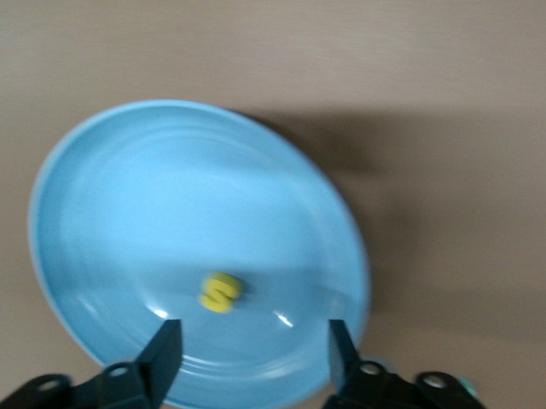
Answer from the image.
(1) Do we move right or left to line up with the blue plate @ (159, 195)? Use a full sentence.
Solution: Relative to my fingers, the blue plate @ (159, 195) is on my left.
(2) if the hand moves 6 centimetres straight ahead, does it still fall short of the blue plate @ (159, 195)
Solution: no
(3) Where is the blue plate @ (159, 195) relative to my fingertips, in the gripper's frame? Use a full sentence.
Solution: In the end effector's own frame, reaching the blue plate @ (159, 195) takes a move of 5.7 centimetres to the left, 6.7 centimetres up and 3.5 centimetres forward.
